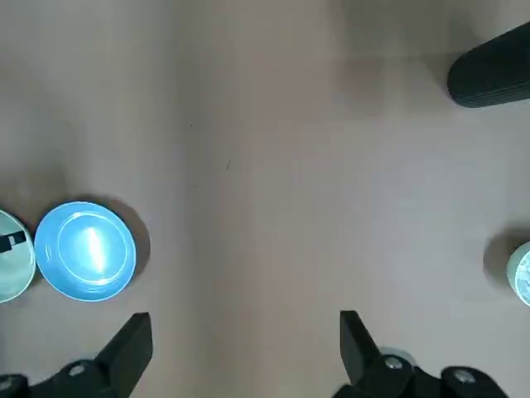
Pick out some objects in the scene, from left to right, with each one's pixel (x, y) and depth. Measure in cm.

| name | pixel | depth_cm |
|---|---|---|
| light green bowl | [17, 264] | 63.8 |
| blue bowl | [84, 250] | 63.1 |

